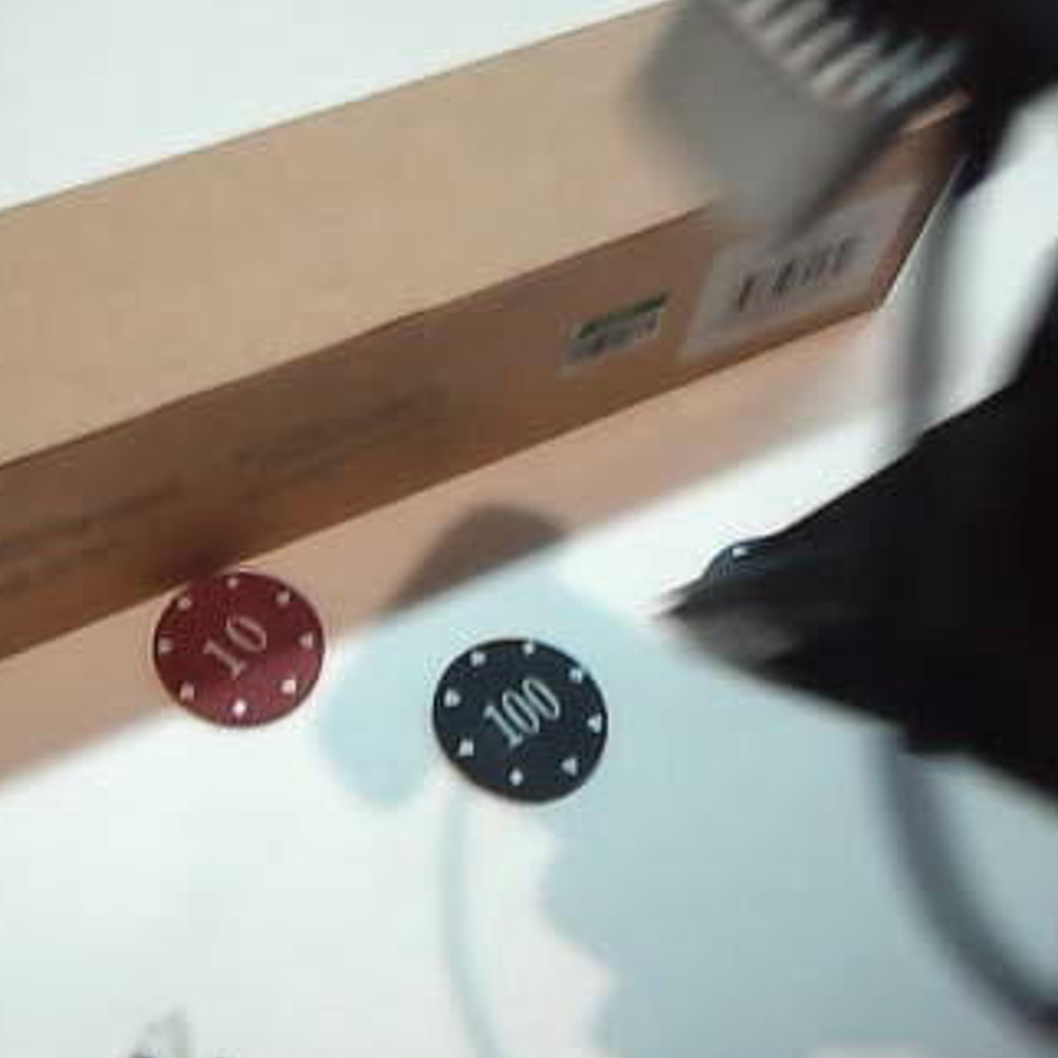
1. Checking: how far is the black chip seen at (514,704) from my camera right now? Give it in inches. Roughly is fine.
13 inches
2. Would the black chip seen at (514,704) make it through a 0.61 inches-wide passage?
No
